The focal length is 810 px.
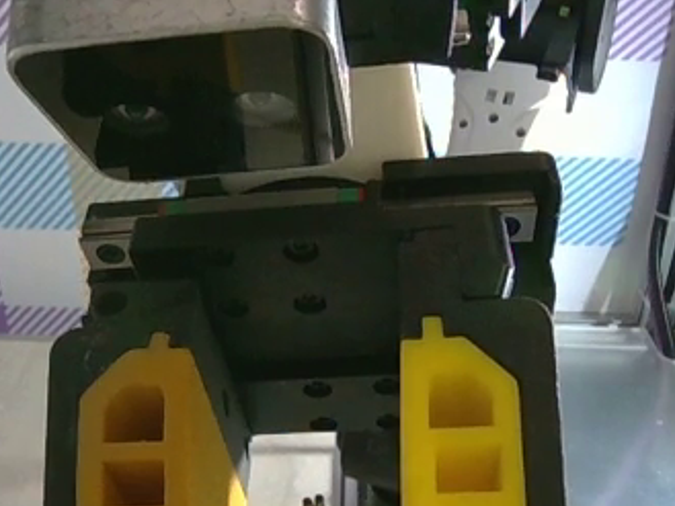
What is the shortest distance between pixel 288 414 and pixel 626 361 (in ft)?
2.024

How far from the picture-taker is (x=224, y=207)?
0.157 meters

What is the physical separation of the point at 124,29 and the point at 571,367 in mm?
683

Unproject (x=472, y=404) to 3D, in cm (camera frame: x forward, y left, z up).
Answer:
(13.5, -2.3, -2.6)

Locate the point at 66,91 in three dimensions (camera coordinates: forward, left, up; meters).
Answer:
(0.106, 0.035, 0.021)

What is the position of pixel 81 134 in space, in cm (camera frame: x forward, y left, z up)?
(11.5, 3.7, 1.7)

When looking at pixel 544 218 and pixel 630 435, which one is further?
pixel 630 435

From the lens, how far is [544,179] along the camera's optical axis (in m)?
0.158

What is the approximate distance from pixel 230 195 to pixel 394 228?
0.035m

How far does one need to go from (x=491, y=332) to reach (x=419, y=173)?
3.7cm

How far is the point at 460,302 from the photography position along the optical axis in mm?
140

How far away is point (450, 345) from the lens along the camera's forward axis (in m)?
0.136

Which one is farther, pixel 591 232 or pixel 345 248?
pixel 591 232

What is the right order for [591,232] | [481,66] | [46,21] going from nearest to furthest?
[46,21] < [481,66] < [591,232]

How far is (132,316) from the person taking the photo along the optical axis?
0.481ft

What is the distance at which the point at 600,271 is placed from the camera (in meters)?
0.785

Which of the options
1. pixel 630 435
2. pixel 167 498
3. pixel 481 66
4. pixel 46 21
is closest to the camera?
pixel 46 21

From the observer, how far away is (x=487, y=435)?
0.129m

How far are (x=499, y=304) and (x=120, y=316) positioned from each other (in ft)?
0.224

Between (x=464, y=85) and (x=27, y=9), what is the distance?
0.396m

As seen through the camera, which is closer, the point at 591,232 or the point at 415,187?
the point at 415,187

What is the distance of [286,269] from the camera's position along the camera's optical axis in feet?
0.504

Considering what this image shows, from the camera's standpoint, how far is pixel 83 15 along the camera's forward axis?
0.097 meters
